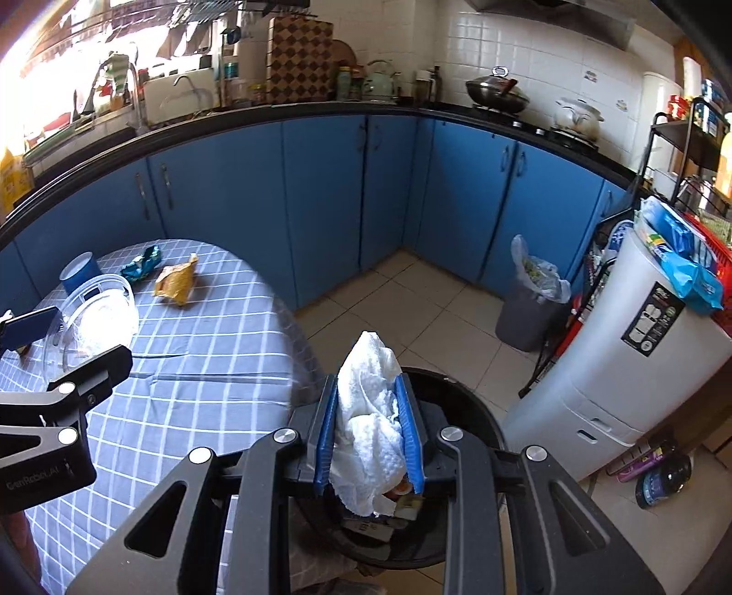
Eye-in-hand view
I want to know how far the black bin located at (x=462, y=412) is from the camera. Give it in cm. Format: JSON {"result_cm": 30.7}
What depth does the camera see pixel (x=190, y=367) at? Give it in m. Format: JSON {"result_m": 0.221}
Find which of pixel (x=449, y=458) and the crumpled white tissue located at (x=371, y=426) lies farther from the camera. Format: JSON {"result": "crumpled white tissue located at (x=371, y=426)"}
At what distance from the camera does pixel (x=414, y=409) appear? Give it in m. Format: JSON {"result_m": 0.089}
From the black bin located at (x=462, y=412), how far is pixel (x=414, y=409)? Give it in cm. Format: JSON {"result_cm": 25.5}
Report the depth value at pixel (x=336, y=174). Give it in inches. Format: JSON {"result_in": 35.1}
